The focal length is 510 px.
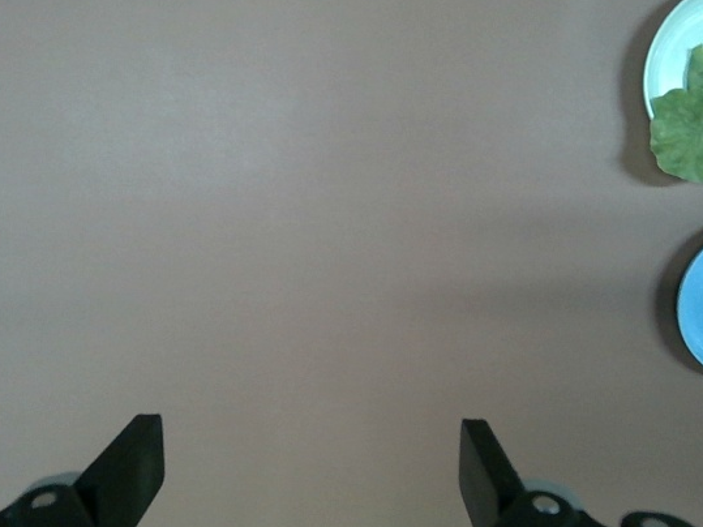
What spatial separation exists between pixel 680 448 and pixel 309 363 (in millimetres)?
478

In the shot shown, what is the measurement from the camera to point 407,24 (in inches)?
21.78

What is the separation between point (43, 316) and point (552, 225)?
2.084ft

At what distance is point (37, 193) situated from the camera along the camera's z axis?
0.601 metres

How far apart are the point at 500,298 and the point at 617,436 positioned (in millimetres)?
237

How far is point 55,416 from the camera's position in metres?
0.657

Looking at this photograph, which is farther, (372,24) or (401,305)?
(401,305)

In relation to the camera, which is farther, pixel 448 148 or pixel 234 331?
pixel 234 331

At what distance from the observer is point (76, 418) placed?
0.656m

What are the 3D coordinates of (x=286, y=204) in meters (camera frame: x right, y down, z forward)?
(-0.077, -0.070, 0.595)

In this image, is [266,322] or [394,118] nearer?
[394,118]

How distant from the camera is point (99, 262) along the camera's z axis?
0.616 meters

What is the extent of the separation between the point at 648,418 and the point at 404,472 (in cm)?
31.2

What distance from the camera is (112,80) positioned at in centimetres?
57.3

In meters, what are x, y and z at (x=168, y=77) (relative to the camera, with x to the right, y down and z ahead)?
(-0.210, -0.214, 0.571)

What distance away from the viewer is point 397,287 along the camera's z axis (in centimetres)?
61.2

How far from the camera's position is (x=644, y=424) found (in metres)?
0.636

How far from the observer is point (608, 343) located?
61.8 centimetres

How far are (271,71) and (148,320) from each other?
1.109ft

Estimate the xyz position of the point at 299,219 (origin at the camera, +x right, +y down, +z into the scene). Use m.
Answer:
(-0.062, -0.052, 0.599)

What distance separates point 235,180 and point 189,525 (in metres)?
0.466
